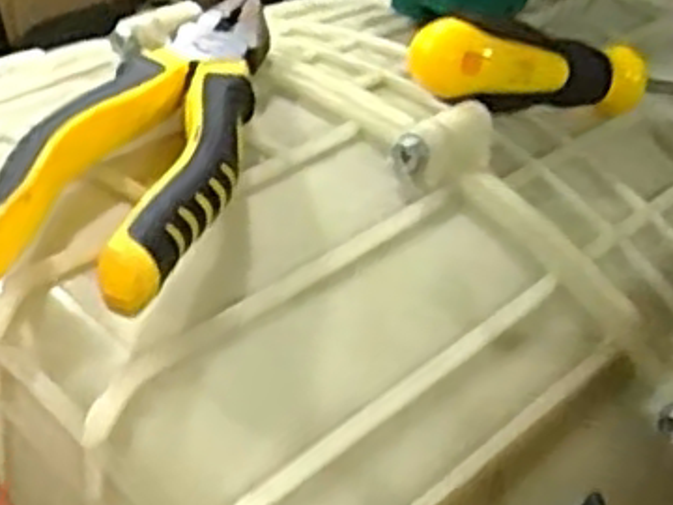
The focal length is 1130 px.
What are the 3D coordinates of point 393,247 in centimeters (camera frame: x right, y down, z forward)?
(1.7, -0.1, 33.8)

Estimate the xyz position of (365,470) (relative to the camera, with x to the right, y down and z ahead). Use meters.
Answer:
(0.007, 0.054, 0.281)

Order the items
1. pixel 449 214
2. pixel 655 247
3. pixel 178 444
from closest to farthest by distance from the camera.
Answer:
1. pixel 178 444
2. pixel 449 214
3. pixel 655 247

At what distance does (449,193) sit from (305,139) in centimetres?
5.0

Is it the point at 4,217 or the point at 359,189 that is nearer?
the point at 4,217

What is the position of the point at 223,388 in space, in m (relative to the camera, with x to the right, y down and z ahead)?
(-0.028, 0.034, 0.280)

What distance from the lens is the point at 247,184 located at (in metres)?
0.34

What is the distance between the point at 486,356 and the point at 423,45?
119 mm

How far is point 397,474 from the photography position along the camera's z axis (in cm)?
28.5

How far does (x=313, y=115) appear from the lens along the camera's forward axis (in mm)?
382

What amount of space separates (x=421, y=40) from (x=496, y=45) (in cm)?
2.5

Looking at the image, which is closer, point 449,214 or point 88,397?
point 88,397

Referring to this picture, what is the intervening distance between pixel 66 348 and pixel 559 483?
136 millimetres

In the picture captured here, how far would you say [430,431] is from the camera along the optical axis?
299mm

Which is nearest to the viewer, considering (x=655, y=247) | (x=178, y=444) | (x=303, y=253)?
(x=178, y=444)

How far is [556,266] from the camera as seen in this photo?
0.35 metres

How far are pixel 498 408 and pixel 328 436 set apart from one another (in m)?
0.06

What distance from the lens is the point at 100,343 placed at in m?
0.28

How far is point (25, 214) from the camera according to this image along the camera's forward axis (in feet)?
0.92

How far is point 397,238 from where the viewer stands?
341mm

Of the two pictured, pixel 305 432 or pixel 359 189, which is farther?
pixel 359 189

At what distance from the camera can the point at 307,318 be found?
1.001 ft

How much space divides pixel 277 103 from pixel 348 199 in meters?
0.06
